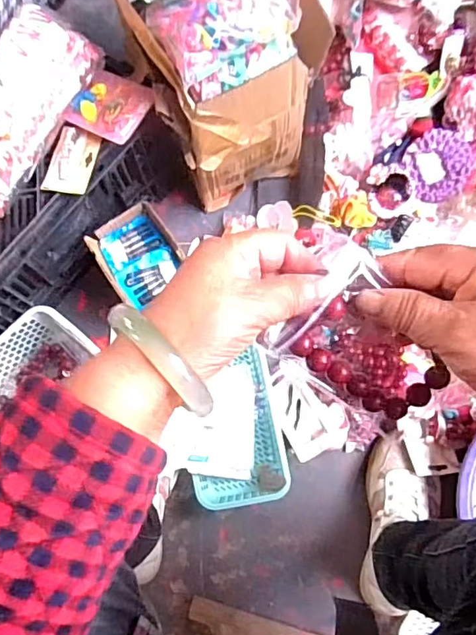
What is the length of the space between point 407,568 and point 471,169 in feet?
1.896

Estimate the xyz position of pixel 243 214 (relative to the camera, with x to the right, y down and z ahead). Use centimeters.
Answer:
(0.6, -15.1, 83.3)

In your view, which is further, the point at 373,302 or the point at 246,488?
the point at 246,488

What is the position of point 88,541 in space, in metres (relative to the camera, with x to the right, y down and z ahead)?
(-0.075, 0.113, 0.246)

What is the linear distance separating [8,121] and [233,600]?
674mm

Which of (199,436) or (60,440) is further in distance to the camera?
(199,436)

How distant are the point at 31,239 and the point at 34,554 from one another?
1.604 feet

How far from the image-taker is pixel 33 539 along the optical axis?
233 millimetres

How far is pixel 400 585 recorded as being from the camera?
1.892ft

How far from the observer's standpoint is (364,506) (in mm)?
729

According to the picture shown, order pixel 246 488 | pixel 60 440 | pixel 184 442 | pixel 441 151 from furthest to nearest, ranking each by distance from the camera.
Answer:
1. pixel 441 151
2. pixel 246 488
3. pixel 184 442
4. pixel 60 440

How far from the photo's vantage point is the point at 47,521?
0.233m

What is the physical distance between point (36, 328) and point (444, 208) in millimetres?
625

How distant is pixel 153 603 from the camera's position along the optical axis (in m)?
0.695

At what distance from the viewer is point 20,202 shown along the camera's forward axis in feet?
2.156

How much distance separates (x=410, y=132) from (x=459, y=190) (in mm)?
113

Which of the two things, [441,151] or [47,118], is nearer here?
[47,118]

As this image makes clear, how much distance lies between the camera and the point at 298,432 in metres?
0.721

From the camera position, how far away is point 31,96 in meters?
0.609

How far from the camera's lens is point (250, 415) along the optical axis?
743 millimetres

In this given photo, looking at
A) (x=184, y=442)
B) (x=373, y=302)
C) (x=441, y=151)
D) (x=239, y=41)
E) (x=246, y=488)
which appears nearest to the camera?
(x=373, y=302)

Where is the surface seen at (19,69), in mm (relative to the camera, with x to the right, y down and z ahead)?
(-245, -271, 610)

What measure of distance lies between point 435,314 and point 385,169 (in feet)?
2.004
